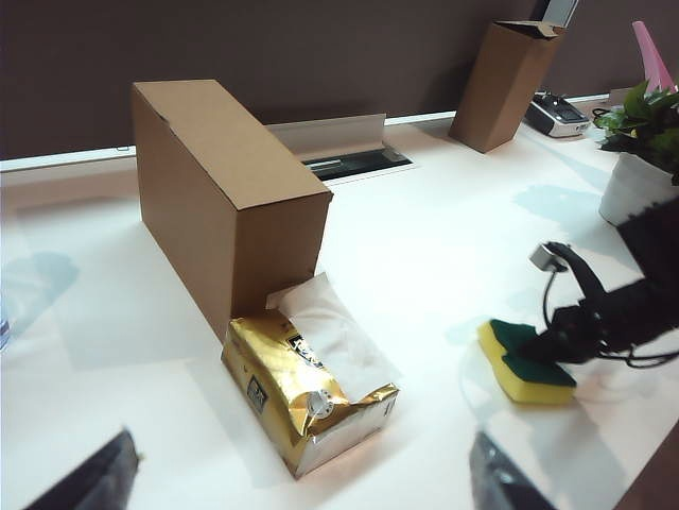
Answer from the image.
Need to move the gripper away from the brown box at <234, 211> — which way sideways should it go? right
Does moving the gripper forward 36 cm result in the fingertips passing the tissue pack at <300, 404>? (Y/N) Y
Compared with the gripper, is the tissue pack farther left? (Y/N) Y
